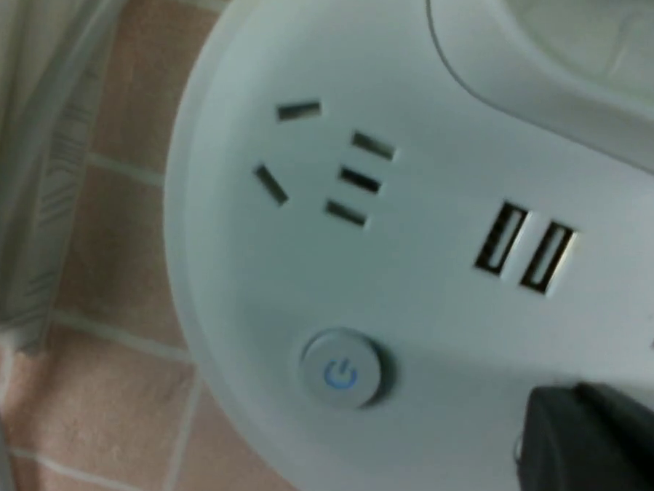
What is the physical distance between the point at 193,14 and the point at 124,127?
0.094 ft

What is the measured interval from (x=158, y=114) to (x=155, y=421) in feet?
0.246

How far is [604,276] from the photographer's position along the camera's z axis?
12.1 centimetres

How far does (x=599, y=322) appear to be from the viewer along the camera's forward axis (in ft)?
0.402

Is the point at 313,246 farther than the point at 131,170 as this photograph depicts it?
No

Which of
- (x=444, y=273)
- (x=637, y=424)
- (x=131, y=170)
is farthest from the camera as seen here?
(x=131, y=170)

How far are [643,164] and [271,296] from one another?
2.76 inches

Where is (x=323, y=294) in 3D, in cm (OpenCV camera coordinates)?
(-0.1, 0.9, 12.5)

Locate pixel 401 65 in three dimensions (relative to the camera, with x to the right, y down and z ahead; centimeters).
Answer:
(1.3, -3.1, 11.6)

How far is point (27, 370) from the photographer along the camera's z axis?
0.161 metres

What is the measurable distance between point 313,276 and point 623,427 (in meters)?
0.058

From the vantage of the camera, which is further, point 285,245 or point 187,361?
point 187,361

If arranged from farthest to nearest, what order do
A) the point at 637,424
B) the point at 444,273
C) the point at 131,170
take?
the point at 131,170 > the point at 444,273 > the point at 637,424

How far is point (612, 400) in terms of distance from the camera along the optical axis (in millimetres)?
110

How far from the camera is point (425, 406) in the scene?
128 mm

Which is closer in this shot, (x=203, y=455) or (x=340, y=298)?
(x=340, y=298)

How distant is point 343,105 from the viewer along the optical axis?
0.387ft

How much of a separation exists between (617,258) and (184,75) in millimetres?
95

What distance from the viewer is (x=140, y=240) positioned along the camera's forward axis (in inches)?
6.00

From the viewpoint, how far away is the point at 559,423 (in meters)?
0.103

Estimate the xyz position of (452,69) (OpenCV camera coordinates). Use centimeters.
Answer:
(2.2, -3.0, 11.5)

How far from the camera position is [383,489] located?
13.3 centimetres

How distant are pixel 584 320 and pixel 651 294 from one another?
0.49 inches
